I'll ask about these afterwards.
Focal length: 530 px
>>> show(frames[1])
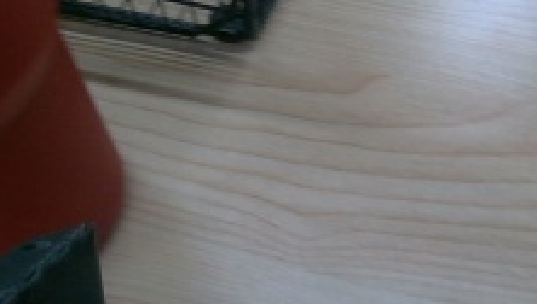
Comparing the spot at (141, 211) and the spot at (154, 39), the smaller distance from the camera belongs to the spot at (141, 211).
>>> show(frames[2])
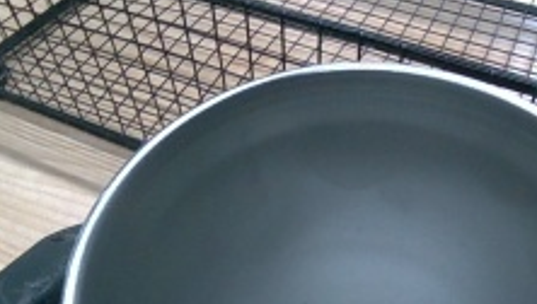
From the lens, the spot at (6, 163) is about 27.9cm away.
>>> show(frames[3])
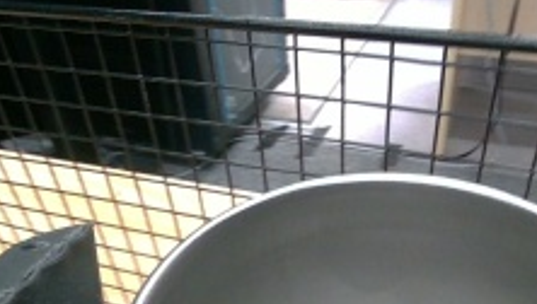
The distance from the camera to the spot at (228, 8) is 156.6cm.
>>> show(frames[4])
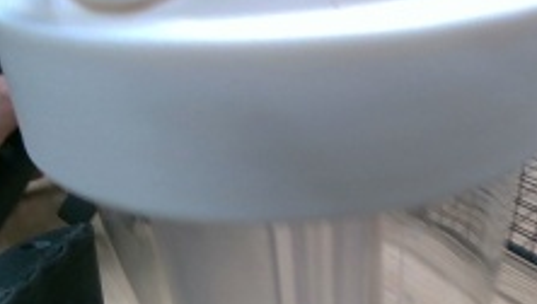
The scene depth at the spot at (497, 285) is 24.1cm.
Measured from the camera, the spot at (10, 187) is 28.5cm away.
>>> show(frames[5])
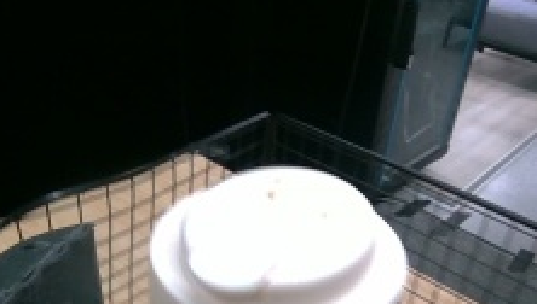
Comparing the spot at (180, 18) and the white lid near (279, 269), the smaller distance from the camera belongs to the white lid near (279, 269).
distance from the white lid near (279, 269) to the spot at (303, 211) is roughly 2.9cm
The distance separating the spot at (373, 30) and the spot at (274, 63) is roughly 32.1cm.
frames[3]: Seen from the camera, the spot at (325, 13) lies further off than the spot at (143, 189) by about 237.2cm.
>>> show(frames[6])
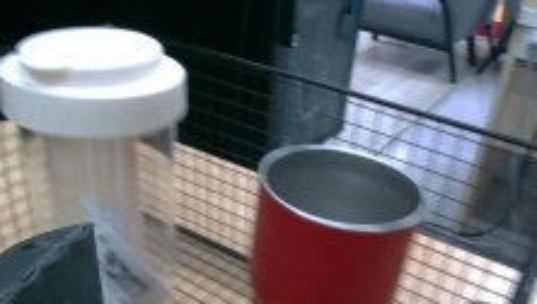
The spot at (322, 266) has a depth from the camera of 23.4cm.
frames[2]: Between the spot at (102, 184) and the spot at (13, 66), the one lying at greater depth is the spot at (13, 66).
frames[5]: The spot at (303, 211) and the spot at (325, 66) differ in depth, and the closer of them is the spot at (303, 211).
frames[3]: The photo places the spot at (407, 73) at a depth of 212.7cm.
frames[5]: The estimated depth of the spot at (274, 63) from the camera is 152.5cm.
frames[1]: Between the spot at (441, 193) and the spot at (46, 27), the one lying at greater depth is the spot at (441, 193).
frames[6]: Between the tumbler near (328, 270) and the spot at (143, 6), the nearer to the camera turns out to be the tumbler near (328, 270).
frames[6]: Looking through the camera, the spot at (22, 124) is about 24.3cm away.
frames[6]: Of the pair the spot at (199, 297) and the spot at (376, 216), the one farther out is the spot at (199, 297).
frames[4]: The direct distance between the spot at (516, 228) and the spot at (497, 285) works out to 5.6cm.
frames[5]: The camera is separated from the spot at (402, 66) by 140.9cm.
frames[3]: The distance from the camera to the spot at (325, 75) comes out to 212.7cm.
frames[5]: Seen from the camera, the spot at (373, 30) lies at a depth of 132.2cm.
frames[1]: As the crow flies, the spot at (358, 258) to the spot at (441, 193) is 3.6cm.
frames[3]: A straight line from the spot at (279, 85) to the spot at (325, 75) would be 22.5cm long.
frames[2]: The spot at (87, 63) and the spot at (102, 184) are 9.8cm apart.
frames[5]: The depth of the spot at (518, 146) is 228.9cm.
